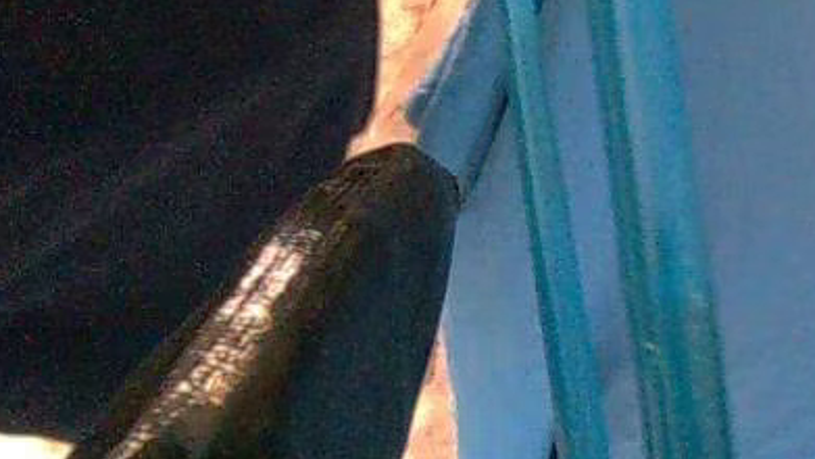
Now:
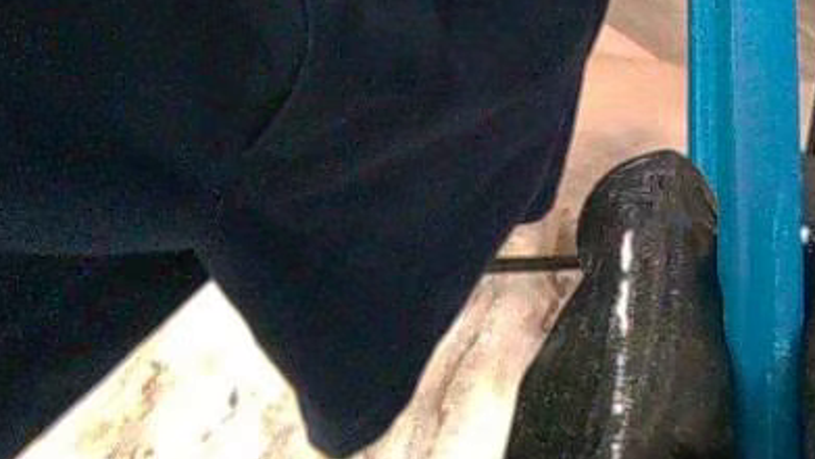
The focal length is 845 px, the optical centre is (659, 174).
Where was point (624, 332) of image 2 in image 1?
on the gripper
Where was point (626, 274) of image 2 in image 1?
on the gripper
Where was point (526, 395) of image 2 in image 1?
on the gripper
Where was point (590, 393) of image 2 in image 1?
on the gripper
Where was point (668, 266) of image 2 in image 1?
on the gripper
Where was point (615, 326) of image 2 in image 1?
on the gripper
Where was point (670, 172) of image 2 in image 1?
on the gripper
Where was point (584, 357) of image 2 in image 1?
on the gripper
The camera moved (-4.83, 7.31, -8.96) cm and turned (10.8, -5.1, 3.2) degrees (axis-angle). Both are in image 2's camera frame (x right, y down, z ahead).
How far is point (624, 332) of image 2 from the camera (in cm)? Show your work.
Match in image 1: it moves with the camera, so can't triangulate
Estimated depth ≈ 6.4 cm
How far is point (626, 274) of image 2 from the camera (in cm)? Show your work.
Match in image 1: it moves with the camera, so can't triangulate
Estimated depth ≈ 6.9 cm
